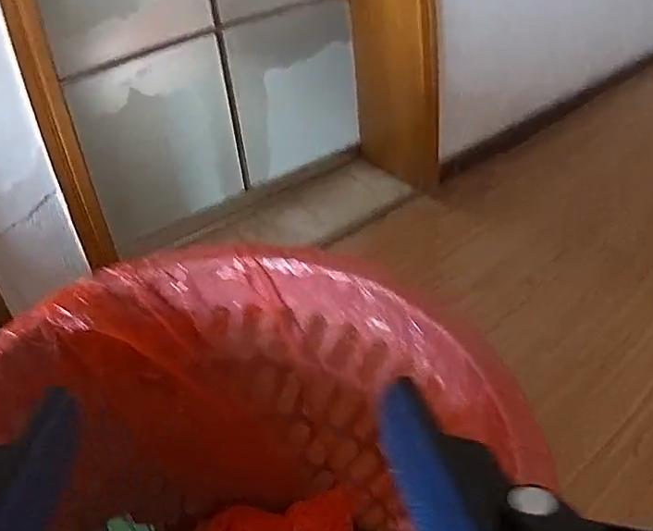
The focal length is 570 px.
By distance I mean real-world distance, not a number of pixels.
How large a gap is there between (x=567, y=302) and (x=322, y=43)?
96.9 centimetres

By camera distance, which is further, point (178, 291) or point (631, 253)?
point (631, 253)

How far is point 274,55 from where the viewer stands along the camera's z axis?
1489 mm

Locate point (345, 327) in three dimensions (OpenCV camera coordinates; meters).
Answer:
(0.010, 0.033, 0.300)

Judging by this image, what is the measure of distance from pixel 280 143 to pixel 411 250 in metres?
0.501

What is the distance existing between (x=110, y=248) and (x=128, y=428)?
863 mm

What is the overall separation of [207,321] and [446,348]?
139 mm

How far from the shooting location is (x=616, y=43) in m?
2.109

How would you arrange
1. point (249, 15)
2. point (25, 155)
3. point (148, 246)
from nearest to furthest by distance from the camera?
point (25, 155), point (249, 15), point (148, 246)

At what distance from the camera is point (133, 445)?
0.324 m

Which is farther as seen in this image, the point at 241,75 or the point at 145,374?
the point at 241,75

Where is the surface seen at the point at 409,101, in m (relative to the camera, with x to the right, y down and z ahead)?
(0.241, -0.455, 1.550)

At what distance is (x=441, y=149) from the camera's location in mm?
1675

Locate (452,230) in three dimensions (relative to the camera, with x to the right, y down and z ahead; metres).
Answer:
(0.350, -0.093, 1.553)

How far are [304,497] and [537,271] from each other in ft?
3.792

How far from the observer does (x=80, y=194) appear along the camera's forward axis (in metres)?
1.012

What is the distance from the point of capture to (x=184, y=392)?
0.332m

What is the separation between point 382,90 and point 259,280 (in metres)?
1.417

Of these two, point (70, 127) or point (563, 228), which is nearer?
point (70, 127)

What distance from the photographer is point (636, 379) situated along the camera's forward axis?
1106 millimetres

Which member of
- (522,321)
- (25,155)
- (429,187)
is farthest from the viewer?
(429,187)

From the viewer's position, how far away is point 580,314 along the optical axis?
1.272m

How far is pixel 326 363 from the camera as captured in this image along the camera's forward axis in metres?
0.323
